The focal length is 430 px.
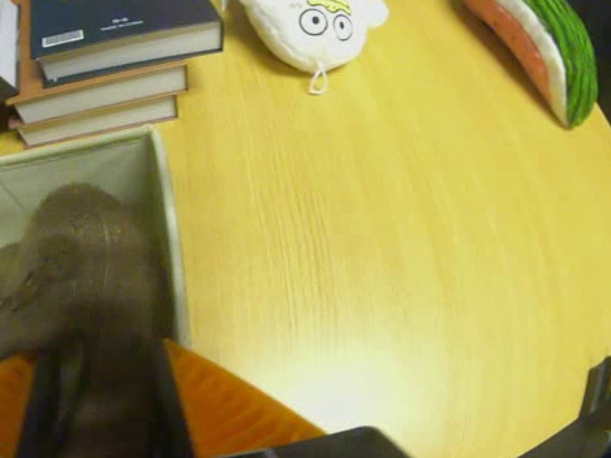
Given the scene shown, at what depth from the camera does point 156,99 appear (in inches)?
14.43

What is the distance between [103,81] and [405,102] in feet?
1.098

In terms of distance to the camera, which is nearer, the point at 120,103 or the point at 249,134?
the point at 120,103

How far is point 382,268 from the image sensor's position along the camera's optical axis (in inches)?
14.94

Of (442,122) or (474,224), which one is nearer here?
(474,224)

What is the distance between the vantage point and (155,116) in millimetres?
390

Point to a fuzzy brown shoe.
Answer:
[74, 279]

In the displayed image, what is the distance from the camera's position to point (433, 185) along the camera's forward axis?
1.409ft

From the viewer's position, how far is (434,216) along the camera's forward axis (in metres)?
0.414

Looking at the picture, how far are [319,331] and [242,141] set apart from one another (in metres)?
0.215

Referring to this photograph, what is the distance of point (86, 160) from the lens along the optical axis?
0.648ft

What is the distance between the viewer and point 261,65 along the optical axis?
45.8 centimetres

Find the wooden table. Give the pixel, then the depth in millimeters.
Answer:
(387, 240), 392 millimeters

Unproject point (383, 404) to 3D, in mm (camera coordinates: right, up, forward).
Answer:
(81, -162, 328)

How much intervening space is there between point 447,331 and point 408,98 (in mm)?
291

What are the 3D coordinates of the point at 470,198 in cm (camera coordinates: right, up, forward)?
(18.1, 2.9, 43.1)

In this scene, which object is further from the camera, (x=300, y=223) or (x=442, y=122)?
(x=442, y=122)

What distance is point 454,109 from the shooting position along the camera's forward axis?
0.483m
